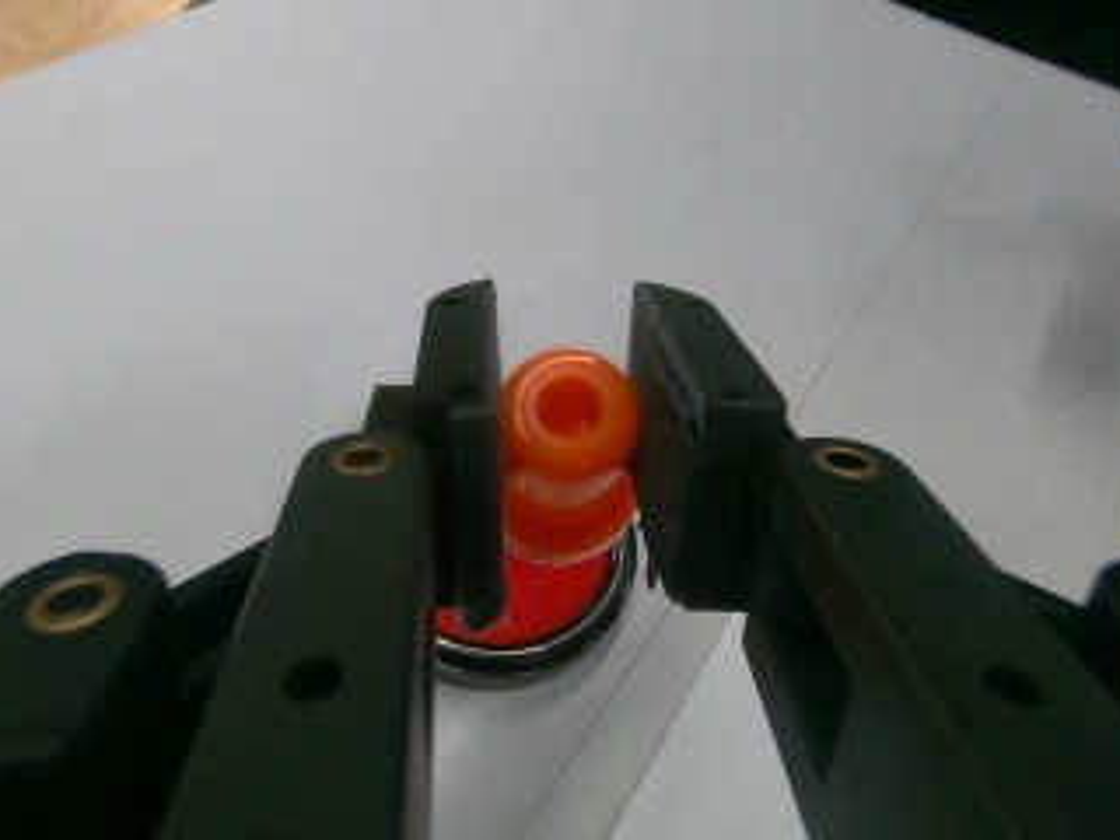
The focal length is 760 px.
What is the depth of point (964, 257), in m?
0.284
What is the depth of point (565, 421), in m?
0.104
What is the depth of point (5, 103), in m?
0.266
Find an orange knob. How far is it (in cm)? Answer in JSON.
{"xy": [568, 400], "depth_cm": 10.4}
